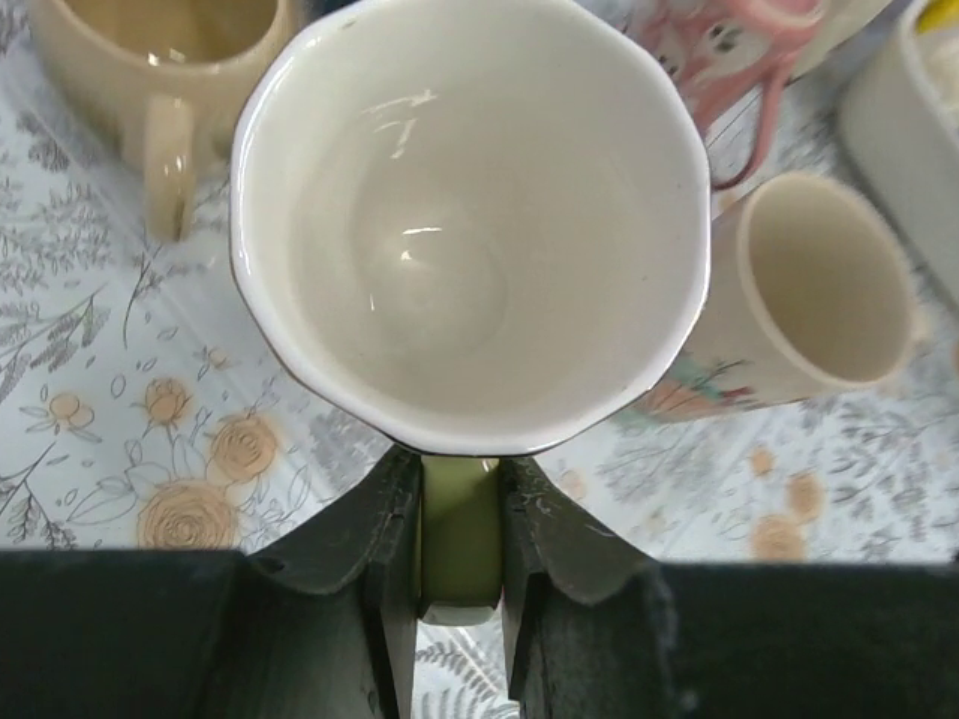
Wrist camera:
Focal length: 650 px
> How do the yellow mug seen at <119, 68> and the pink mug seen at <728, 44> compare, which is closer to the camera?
the yellow mug
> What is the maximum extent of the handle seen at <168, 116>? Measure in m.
0.052 metres
